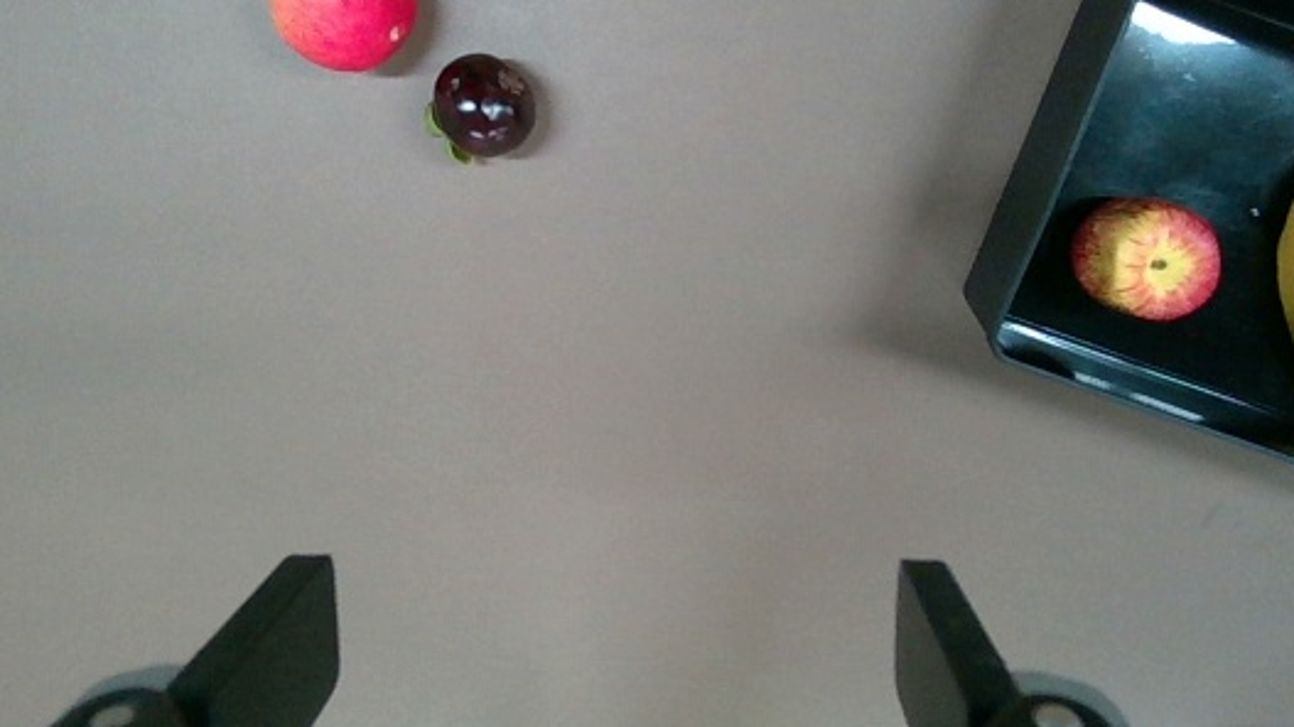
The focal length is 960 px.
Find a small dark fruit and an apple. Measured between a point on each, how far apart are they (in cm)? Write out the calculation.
Small dark fruit: at (484, 104), depth ≈ 54.4 cm
Apple: at (1145, 251), depth ≈ 52.6 cm
Gap across the image ≈ 37.9 cm
Depth gap = 54.4 − 52.6 = 1.8 cm
Total distance = √(gap across the image² + depth gap²) = √(37.9² + 1.8²) = 37.9 cm
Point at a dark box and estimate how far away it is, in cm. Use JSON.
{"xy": [1226, 55], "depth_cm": 56.8}
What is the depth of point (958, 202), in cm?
59.3
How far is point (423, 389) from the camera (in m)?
0.633
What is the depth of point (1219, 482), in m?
0.618
